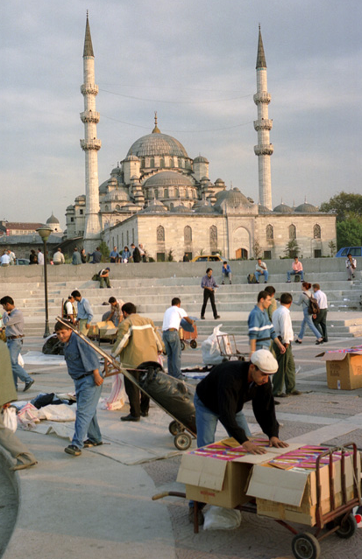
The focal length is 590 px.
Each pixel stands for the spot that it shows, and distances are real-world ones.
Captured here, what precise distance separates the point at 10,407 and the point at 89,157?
54.2 meters

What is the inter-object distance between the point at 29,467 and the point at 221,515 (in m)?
2.32

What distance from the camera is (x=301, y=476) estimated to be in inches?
138

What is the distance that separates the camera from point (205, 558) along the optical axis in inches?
143

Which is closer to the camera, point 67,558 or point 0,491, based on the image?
point 67,558

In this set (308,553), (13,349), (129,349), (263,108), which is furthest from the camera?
(263,108)

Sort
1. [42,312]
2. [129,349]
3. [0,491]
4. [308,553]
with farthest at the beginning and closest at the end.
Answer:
[42,312]
[129,349]
[0,491]
[308,553]

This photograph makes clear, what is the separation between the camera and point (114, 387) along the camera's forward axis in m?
8.34

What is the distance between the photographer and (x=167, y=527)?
4.11 m

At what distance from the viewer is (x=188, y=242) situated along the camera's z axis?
61745mm

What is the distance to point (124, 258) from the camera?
34810 mm

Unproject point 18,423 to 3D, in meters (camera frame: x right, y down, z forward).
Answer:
(-2.03, 1.81, 7.44)

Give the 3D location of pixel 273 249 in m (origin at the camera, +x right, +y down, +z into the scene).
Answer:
(10.28, -3.30, 65.54)

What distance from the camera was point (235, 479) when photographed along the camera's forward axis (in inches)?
153

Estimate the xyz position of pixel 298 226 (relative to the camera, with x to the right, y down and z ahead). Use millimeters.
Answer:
(13224, -6022, 66707)

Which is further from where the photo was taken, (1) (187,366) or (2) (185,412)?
(1) (187,366)

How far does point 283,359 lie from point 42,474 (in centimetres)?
420

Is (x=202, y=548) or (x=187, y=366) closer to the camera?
(x=202, y=548)

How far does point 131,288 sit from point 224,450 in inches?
902

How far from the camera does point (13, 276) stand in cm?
2982

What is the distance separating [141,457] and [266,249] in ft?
198

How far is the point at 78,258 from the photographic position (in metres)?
33.4

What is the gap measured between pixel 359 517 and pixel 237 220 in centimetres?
6010
